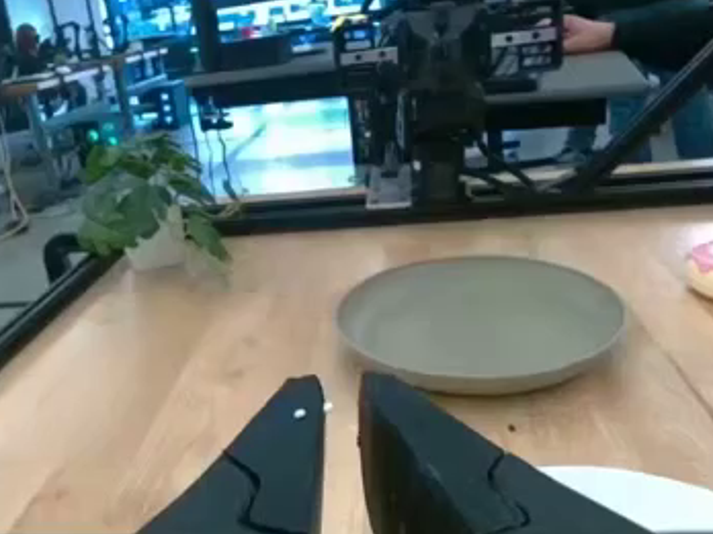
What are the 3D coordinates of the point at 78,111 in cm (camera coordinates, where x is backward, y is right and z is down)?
(-391.7, -171.5, -96.3)

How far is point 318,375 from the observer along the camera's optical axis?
1.491ft

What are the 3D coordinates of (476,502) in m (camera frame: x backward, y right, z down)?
(-0.065, 0.011, 0.023)

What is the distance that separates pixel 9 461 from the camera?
1.263 feet

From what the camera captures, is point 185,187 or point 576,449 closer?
point 576,449

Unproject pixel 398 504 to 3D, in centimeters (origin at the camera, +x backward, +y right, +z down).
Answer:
(-8.3, 0.5, 2.9)

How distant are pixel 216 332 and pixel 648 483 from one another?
12.88 inches

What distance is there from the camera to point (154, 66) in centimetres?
403.9

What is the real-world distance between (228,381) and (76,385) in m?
0.116

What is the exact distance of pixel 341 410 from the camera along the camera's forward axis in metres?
0.413

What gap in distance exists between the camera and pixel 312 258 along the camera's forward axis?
0.663 m

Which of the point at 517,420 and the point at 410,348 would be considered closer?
the point at 517,420

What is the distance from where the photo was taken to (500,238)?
672 mm

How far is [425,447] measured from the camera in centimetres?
7.8

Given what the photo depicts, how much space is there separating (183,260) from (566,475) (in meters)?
0.447

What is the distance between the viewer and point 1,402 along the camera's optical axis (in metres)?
0.450

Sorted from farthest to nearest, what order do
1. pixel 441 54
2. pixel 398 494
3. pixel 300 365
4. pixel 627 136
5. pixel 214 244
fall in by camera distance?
pixel 627 136, pixel 214 244, pixel 441 54, pixel 300 365, pixel 398 494

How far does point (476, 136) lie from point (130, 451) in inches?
19.27

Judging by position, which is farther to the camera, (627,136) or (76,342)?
(627,136)

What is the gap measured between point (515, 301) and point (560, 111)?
25.61 inches

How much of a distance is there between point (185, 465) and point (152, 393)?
90mm

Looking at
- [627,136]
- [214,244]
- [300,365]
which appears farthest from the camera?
[627,136]

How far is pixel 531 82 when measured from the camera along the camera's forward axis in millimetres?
1113
